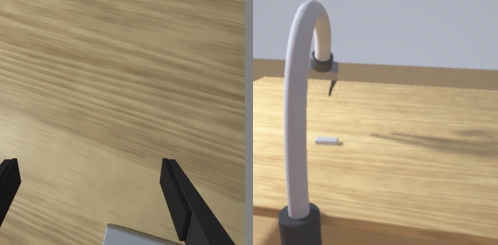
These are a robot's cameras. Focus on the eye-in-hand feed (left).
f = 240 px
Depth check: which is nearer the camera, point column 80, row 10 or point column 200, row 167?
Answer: point column 200, row 167
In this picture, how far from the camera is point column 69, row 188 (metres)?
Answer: 0.262
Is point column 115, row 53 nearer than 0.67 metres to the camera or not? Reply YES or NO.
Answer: YES.
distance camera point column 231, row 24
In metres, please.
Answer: 0.284
